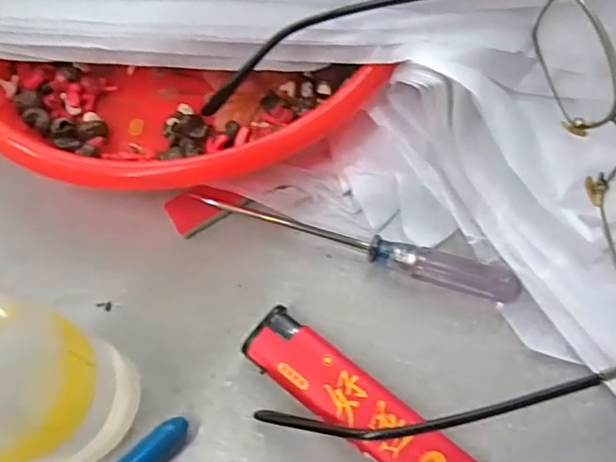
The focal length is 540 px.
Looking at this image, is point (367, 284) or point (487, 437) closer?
point (487, 437)

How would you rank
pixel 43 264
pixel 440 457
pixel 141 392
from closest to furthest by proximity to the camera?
pixel 440 457 < pixel 141 392 < pixel 43 264

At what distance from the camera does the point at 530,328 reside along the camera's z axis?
17.6cm

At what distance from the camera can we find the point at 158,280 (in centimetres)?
20.0

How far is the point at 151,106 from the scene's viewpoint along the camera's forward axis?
224 mm

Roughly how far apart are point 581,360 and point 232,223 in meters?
0.130

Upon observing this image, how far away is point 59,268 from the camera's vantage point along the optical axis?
8.10 inches

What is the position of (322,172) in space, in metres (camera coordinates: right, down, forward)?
(0.006, -0.022, 0.202)

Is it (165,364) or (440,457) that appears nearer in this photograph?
(440,457)

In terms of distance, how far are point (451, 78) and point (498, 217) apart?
0.165 feet

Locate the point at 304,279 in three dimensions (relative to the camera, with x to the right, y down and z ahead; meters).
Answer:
(0.000, 0.017, 0.193)

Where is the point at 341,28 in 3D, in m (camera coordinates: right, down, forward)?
(0.012, -0.072, 0.189)

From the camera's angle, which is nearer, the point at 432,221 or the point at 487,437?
the point at 487,437

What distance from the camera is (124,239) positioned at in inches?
8.14

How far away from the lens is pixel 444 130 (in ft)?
0.594

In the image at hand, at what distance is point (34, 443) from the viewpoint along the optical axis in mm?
134

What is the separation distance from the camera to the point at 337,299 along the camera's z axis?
18.8 centimetres

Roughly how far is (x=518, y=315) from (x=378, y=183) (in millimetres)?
68

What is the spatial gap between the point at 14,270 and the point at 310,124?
0.116 metres

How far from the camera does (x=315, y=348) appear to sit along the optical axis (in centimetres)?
17.2

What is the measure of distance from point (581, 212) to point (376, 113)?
8.3 cm

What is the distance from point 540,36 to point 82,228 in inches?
7.37

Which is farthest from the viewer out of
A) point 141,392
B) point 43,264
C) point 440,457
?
point 43,264
